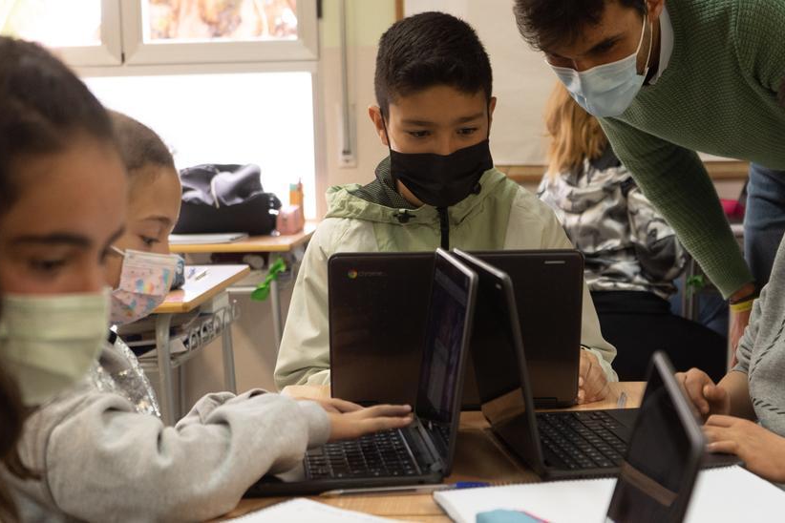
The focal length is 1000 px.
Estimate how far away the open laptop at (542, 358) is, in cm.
121.1
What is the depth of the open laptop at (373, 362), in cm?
122.3
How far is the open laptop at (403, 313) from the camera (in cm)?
139.2
